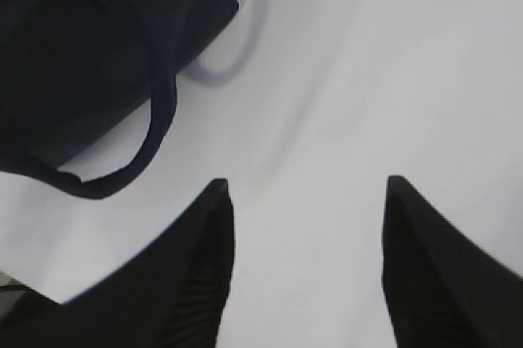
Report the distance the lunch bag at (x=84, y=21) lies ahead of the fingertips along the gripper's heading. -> Close to 6.9 in.
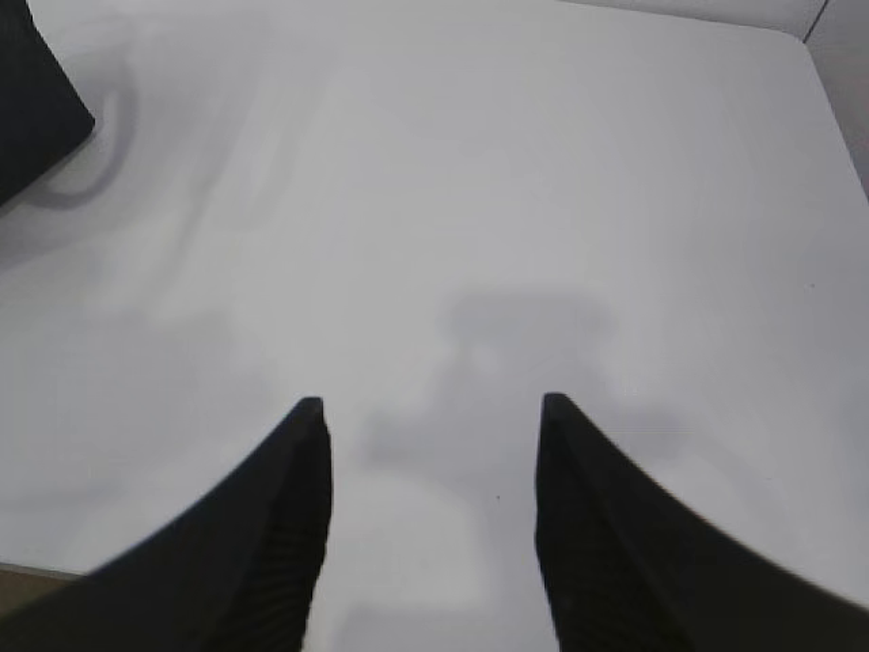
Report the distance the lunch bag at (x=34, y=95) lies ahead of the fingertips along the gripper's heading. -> Close to 14.5 in.
